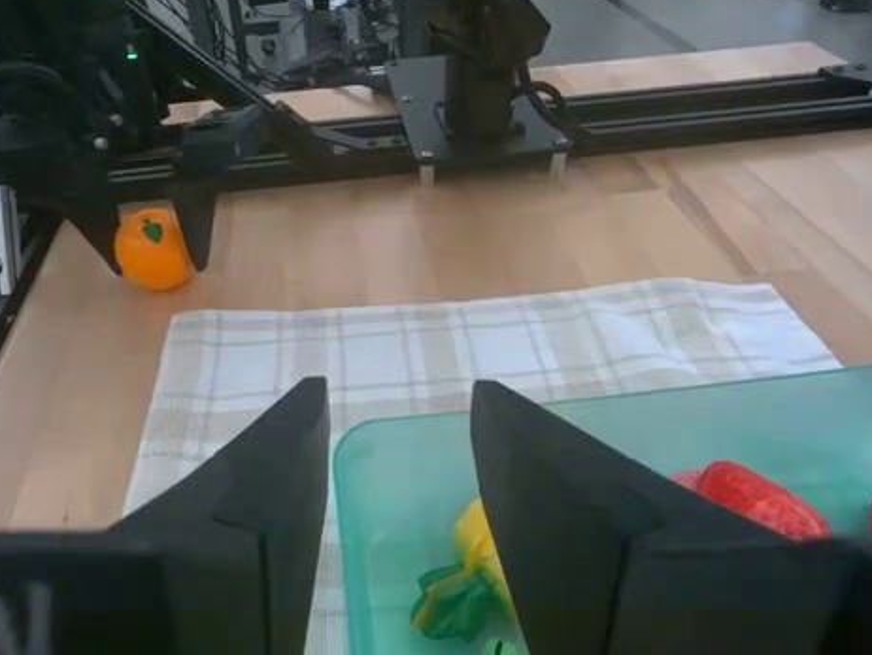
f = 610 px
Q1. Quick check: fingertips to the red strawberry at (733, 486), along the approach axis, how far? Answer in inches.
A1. 3.5in more.

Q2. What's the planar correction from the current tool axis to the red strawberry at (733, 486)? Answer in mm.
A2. You'd move 131mm to the right and 82mm down.

